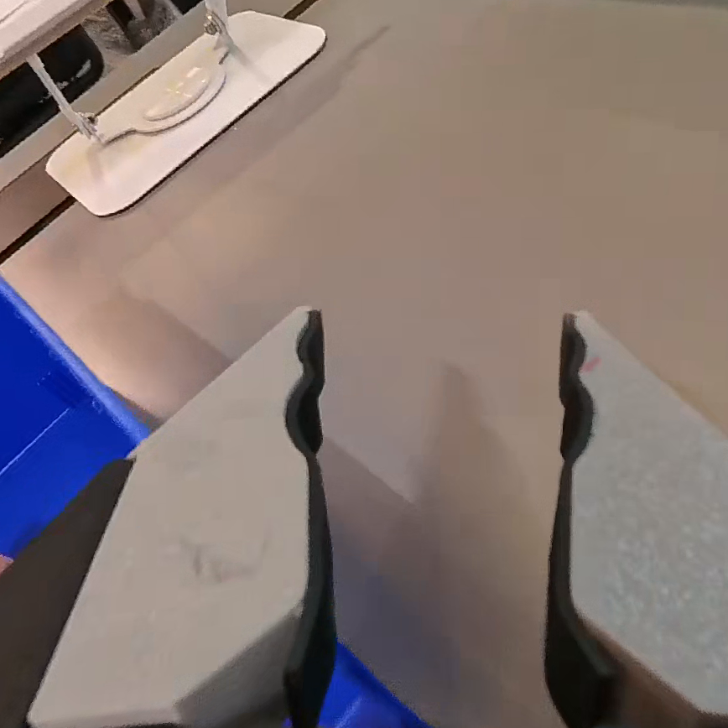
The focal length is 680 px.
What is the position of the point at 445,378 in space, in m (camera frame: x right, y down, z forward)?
(0.037, 0.006, 0.288)

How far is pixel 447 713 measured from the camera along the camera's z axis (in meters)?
0.208

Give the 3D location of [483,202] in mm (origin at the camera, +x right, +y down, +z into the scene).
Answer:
(64, -84, 345)

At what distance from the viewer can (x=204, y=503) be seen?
88 millimetres

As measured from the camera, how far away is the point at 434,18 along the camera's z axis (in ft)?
1.594

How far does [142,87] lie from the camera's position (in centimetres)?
61.9

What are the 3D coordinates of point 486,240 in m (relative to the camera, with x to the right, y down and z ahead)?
(0.062, -0.061, 0.328)

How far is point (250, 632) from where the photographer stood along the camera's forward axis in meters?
0.071

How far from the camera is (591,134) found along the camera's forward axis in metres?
0.340

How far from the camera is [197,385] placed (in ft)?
1.170

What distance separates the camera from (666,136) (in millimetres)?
315

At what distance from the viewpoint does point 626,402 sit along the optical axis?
3.91 inches
